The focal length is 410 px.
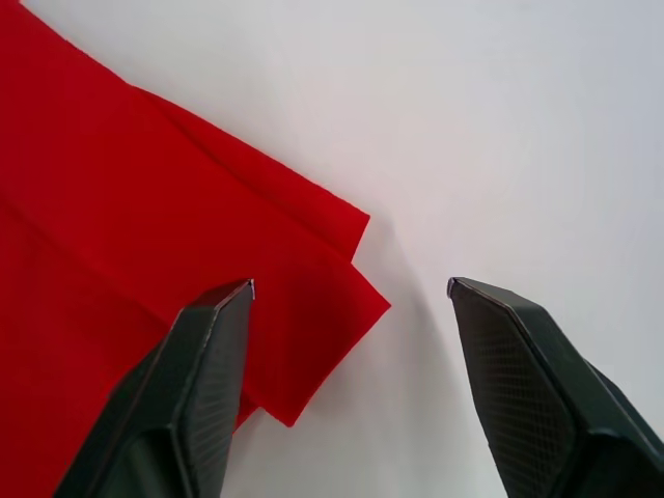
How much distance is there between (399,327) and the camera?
11.3 centimetres

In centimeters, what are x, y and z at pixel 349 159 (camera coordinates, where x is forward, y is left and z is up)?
(12.8, -0.5, 2.7)

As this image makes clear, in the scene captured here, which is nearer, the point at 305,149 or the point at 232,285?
the point at 232,285

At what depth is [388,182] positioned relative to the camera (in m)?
0.13

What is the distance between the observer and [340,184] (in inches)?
4.96

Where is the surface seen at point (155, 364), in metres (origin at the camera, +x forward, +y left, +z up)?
(0.063, 0.028, -0.018)

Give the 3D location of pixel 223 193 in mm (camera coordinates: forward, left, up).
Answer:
(123, 33, 16)

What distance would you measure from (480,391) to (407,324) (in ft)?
0.10

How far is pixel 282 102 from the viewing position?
0.441ft

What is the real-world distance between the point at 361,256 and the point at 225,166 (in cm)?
5.1

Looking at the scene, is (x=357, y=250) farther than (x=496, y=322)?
Yes

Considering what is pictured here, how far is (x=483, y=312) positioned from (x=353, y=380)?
1.71 inches

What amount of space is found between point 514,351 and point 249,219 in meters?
0.08

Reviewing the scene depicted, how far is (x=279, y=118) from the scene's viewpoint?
0.435ft

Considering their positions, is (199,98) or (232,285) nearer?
(232,285)

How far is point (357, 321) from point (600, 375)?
0.06 meters

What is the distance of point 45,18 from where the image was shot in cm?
14.7

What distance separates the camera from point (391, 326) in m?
0.11

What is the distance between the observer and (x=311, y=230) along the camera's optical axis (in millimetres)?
123

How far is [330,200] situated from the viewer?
12.1 cm
